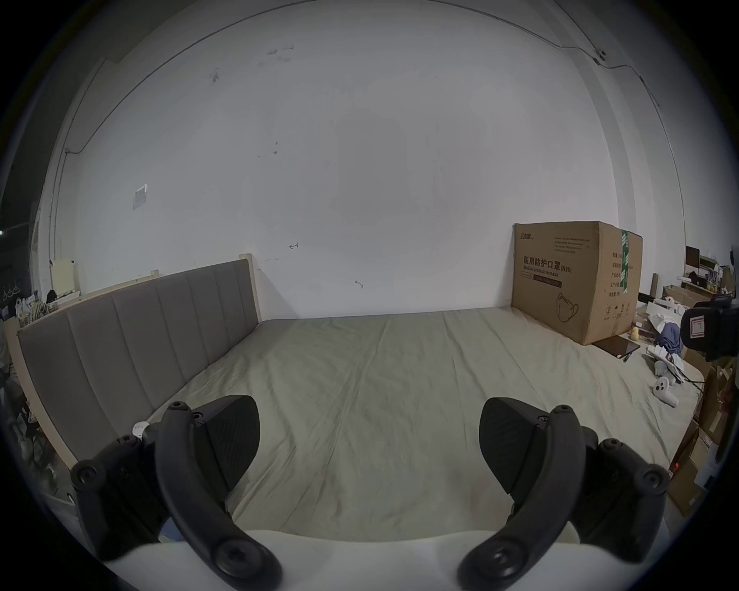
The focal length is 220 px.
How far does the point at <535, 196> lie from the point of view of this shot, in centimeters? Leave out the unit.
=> 102.3
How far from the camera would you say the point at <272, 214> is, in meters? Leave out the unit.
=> 1.051
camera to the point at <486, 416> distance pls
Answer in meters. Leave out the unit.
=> 0.084
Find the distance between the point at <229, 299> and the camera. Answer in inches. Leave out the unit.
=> 33.6
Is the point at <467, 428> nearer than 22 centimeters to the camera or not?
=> No
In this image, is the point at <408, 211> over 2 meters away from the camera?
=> No
